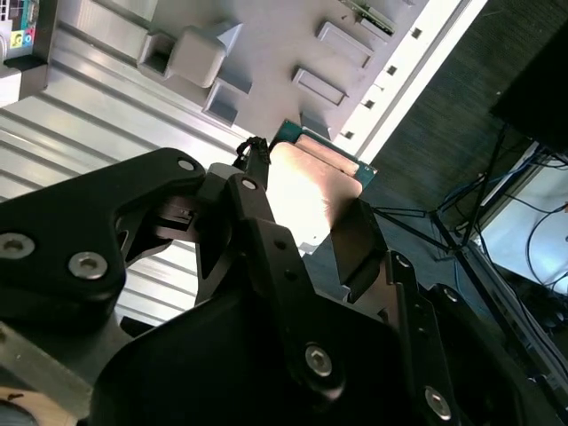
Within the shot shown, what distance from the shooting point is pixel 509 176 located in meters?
1.078

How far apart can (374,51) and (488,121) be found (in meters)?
1.109

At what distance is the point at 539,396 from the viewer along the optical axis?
90 millimetres

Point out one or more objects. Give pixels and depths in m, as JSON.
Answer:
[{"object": "cpu", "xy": [310, 187], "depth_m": 0.152}]

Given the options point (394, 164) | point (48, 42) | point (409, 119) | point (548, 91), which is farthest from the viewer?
point (394, 164)

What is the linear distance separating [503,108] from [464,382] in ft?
4.341

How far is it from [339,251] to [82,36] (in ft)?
1.151

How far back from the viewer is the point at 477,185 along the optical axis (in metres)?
1.257

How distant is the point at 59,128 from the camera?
394mm

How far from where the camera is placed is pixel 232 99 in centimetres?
36.9

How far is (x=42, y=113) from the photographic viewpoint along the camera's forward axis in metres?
0.385

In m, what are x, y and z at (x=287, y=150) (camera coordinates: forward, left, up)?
(0.143, -0.002, 0.024)

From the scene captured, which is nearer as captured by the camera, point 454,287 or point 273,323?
point 273,323

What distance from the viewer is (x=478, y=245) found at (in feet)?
3.814

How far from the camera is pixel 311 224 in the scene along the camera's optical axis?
0.162 metres

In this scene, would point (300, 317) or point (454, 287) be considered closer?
point (300, 317)

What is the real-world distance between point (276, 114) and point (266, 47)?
0.068m

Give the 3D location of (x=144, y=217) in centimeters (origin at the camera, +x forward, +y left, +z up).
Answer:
(10.5, 4.2, -0.2)
